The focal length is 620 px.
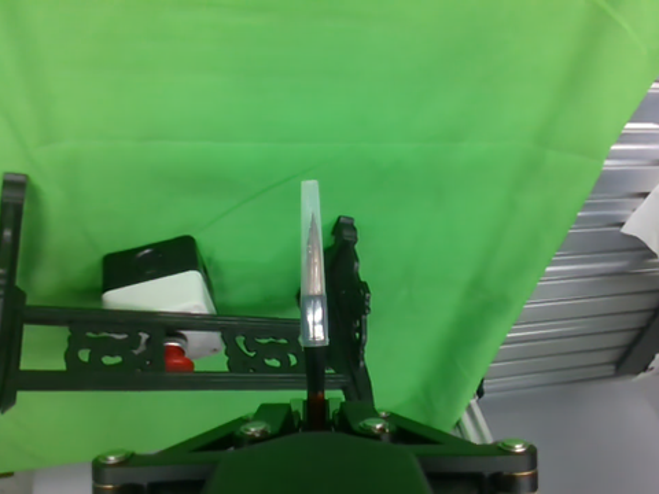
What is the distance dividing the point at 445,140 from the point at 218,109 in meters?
0.175

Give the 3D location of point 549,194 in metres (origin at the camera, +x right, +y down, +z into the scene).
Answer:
(0.188, -0.045, 0.530)

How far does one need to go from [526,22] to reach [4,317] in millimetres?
374

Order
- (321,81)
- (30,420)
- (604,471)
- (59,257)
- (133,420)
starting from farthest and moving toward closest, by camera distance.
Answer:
(604,471), (133,420), (30,420), (59,257), (321,81)

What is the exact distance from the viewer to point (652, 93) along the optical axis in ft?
1.618

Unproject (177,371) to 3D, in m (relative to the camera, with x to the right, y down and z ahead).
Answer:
(-0.099, 0.081, 0.407)

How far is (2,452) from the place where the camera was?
0.640 m

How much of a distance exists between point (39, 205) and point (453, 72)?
29.7cm

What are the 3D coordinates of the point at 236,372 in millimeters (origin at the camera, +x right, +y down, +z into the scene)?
(-63, 85, 422)

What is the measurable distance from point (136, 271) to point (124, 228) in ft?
0.108

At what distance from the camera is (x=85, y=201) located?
0.429 meters

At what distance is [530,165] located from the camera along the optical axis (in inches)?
19.92

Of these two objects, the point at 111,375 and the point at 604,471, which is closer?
the point at 111,375

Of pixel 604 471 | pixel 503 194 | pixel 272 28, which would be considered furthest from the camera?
pixel 604 471

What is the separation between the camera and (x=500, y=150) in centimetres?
49.1

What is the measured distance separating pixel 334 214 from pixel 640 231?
0.322 metres

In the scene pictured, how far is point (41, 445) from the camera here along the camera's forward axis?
0.650 metres

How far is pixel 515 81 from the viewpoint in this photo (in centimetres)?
44.4

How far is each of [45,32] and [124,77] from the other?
0.047m

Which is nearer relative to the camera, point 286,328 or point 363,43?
point 363,43

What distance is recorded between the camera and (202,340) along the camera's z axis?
18.34 inches

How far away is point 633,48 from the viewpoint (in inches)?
17.36

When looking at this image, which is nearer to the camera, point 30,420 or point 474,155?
point 474,155
